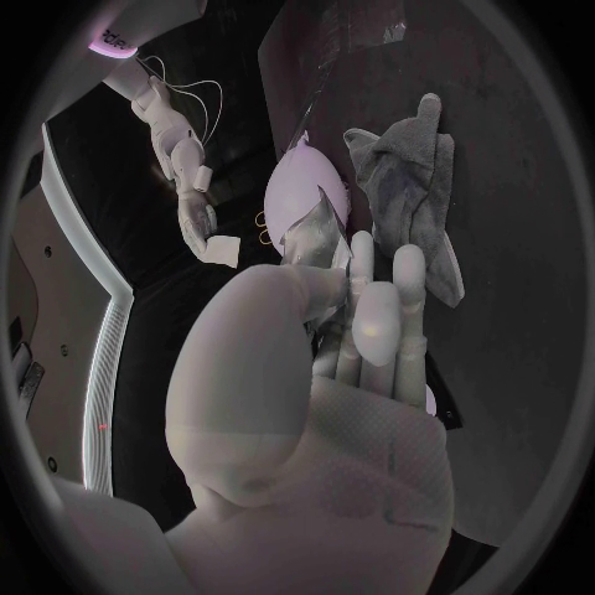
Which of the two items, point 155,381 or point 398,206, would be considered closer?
point 398,206

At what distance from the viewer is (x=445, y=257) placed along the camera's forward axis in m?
0.129

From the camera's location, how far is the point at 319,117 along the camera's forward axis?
25.9 centimetres

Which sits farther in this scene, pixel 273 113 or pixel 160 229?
pixel 160 229

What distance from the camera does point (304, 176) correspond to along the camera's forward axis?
221 mm

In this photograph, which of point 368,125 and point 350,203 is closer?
point 368,125

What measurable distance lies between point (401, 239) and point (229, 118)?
1.259 meters

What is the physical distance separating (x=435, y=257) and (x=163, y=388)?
1.262 metres

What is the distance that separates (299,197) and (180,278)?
1357mm

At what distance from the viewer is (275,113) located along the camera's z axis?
0.483 meters

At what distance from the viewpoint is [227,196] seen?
1.152m

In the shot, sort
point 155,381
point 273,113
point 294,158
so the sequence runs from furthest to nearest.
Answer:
point 155,381 > point 273,113 > point 294,158

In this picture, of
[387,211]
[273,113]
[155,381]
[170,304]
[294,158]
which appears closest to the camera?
[387,211]

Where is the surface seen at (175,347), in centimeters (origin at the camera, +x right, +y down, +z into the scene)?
(-79.8, 25.0, 89.1)

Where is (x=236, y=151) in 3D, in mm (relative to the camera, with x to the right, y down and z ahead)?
(-448, -837, 968)

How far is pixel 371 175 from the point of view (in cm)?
18.1

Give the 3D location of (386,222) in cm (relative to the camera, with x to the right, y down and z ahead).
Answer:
(10.2, -7.2, 17.4)

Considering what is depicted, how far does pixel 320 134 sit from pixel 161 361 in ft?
4.166

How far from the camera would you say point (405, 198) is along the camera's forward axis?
0.141 metres

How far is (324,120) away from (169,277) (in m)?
1.549

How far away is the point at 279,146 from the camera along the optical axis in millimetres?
576

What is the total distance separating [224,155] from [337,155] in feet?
3.613

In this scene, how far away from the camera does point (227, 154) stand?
960mm
